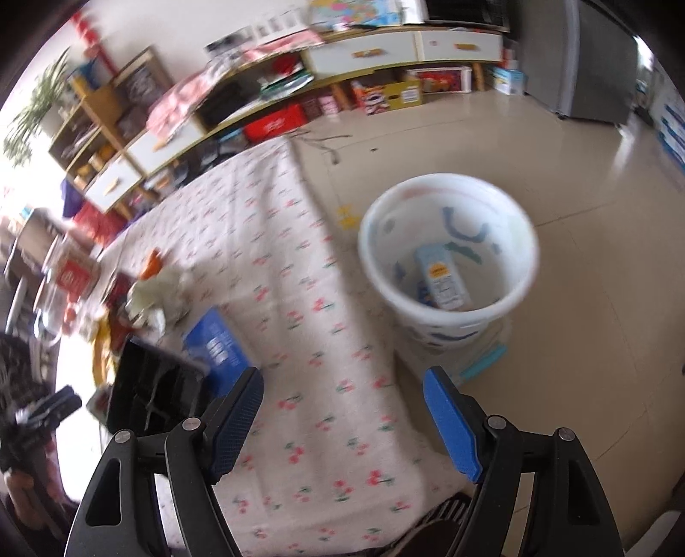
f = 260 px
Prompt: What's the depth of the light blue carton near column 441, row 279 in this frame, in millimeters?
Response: 347

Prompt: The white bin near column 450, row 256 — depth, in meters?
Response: 0.363

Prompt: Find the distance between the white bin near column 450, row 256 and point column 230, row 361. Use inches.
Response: 12.6

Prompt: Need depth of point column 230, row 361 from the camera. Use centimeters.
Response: 19.9

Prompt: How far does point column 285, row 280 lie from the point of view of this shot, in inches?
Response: 10.0

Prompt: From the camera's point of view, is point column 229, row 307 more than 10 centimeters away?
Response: yep

